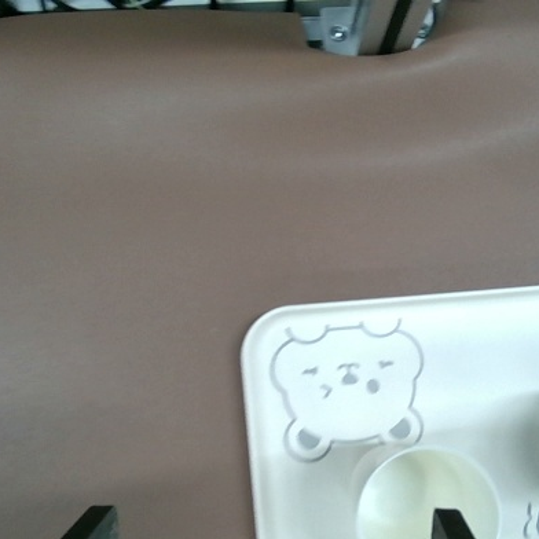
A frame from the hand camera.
> To slide the cup away from the centre of the photo, which side of it should I push, right or left?
Left.
> Assuming grippers parked at each side edge of the image and the closer one picks things up, will the left gripper pick up the cup?
No.
> Which way should the camera pan to bring the tray at (x=479, y=374) to the centre of the view, right or left?
Right.
